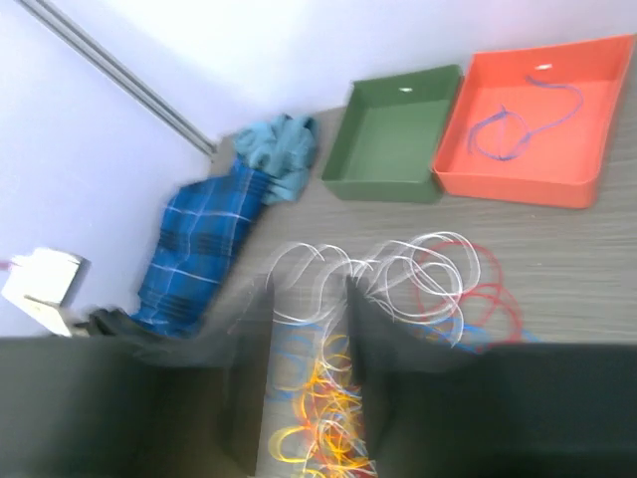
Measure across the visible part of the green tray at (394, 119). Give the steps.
Physical size: about 20.8 cm
Edges: (378, 200), (400, 74)
Size in the image = sqrt((400 - 378)^2 + (200 - 74)^2) = 128 px
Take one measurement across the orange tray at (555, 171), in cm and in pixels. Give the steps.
Physical size: about 20.5 cm
Edges: (509, 200), (547, 47)
Size in the image = sqrt((547 - 509)^2 + (200 - 47)^2) = 158 px
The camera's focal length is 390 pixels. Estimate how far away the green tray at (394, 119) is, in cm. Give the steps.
Distance = focal length * physical size / size in the image = 390 * 20.8 / 128 = 63.4 cm
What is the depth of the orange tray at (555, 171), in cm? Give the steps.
Distance = focal length * physical size / size in the image = 390 * 20.5 / 158 = 50.6 cm
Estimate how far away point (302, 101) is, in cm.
77.1
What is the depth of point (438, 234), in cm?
53.0
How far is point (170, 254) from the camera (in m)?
0.733
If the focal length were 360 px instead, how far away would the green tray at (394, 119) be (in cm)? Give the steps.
Distance = focal length * physical size / size in the image = 360 * 20.8 / 128 = 58.5 cm
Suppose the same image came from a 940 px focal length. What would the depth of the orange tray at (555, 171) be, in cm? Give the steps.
Distance = focal length * physical size / size in the image = 940 * 20.5 / 158 = 122.0 cm
